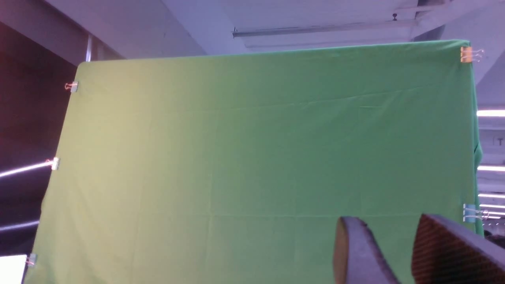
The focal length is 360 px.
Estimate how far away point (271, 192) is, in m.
0.63
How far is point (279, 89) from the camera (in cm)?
66.5
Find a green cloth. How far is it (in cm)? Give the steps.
Position in the image: (225, 150)
Edges: (60, 164), (477, 161)
Apparent size = √((477 - 60)² + (164 - 161)²) = 417 px
Real size ≈ 78.3 cm
Distance from the camera = focal length × real size / apparent size = 360 × 78.3 / 417 = 67.6 cm
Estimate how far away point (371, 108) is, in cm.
61.7
